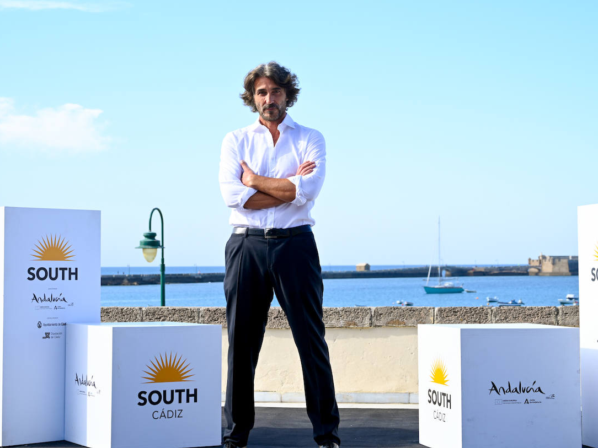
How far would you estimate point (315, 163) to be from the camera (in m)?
3.85

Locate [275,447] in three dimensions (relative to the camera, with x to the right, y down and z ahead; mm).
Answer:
(-137, 1279, 4172)

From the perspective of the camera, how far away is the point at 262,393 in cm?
604

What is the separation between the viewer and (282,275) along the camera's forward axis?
12.1ft

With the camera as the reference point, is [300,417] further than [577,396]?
Yes

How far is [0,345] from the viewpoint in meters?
4.19

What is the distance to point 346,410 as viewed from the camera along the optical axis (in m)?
5.55

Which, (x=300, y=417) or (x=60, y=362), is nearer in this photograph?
(x=60, y=362)

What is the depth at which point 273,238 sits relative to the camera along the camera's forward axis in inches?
147

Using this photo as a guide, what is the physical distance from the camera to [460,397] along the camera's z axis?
3820 millimetres

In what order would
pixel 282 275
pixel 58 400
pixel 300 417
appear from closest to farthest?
1. pixel 282 275
2. pixel 58 400
3. pixel 300 417

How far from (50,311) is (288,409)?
207 centimetres

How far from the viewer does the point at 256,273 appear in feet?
12.3

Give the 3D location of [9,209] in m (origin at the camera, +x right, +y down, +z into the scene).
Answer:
(-1.69, -0.09, 4.24)

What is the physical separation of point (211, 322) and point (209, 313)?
0.10m

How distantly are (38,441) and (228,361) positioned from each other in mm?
1371

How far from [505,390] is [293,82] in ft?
6.60

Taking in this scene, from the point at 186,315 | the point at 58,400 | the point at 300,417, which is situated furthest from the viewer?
the point at 186,315

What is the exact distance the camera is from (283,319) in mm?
6091

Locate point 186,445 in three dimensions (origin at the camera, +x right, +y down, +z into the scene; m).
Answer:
(-0.64, 1.26, 4.15)

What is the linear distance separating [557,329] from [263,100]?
2.01m

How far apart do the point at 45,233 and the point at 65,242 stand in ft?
0.47
